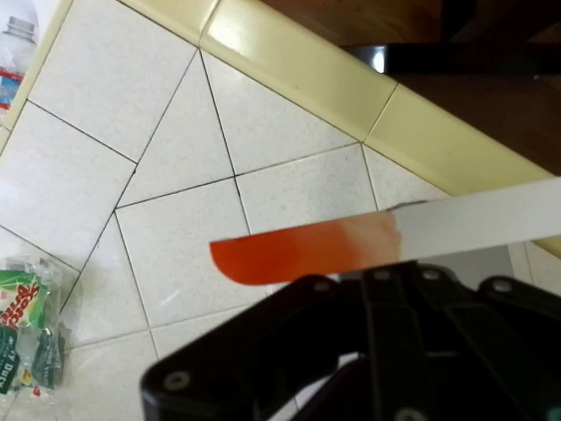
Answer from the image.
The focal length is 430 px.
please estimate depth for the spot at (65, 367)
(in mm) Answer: 397
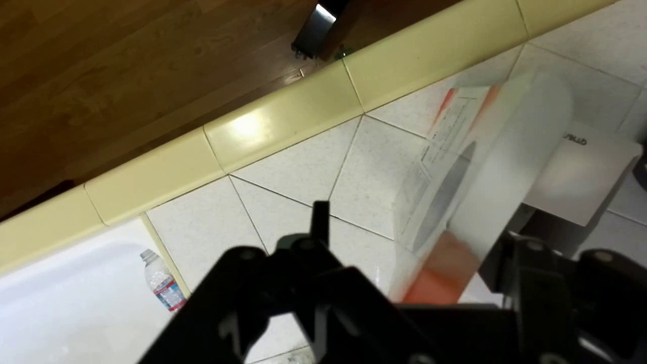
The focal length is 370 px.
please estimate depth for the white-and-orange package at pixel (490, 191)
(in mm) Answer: 132
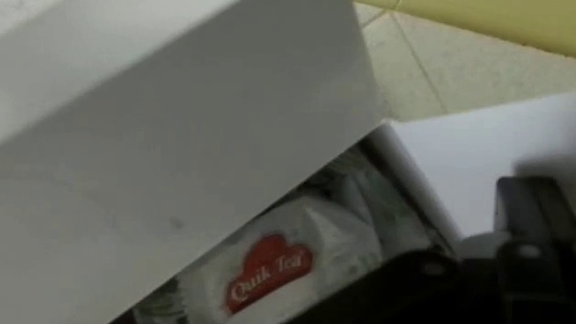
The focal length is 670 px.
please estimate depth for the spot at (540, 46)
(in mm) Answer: 313
